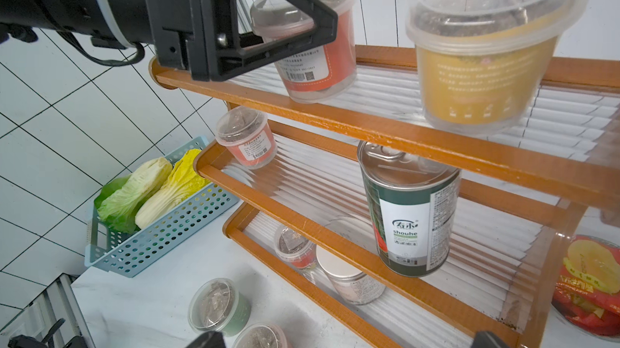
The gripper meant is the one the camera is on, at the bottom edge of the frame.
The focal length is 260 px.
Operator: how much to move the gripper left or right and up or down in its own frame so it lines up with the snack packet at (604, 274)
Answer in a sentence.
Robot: Move the gripper 29.8 cm to the right and 12.0 cm down.
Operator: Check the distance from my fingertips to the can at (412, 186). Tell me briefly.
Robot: The fingertips are 10.3 cm from the can at (412, 186).
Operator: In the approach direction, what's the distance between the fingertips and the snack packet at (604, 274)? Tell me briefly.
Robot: About 17.2 cm along the axis.
